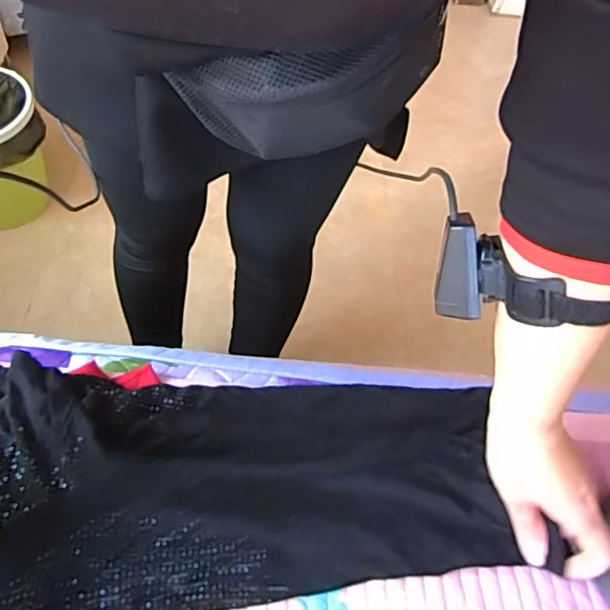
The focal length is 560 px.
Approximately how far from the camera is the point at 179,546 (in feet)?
1.38

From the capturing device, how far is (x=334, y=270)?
1221 mm

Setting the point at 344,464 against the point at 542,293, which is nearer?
the point at 542,293

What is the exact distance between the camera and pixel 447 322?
45.45 inches

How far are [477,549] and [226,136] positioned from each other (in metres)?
0.39

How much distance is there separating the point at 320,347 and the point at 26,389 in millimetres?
751

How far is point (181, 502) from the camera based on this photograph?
0.43m

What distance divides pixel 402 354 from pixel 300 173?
599 mm

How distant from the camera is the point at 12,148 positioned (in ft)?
3.24

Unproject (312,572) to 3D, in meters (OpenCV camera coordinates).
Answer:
(0.002, 0.201, 0.443)

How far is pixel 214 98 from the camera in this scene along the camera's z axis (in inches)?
16.41

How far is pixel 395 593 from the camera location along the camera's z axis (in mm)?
453

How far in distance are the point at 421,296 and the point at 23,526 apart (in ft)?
3.12

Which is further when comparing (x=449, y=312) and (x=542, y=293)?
(x=449, y=312)

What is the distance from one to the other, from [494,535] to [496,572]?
2.9 cm

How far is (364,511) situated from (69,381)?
0.26 metres

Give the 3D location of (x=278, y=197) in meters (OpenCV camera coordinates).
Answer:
(-0.034, -0.130, 0.656)

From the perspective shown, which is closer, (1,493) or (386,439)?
(1,493)

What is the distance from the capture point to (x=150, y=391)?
48.1cm

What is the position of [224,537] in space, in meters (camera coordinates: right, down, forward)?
(-0.064, 0.175, 0.432)

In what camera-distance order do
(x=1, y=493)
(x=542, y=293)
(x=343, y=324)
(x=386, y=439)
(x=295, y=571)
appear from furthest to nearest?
(x=343, y=324)
(x=386, y=439)
(x=295, y=571)
(x=1, y=493)
(x=542, y=293)

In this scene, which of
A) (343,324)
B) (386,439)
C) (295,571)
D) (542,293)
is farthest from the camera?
(343,324)

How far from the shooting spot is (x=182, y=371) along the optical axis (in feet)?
1.71
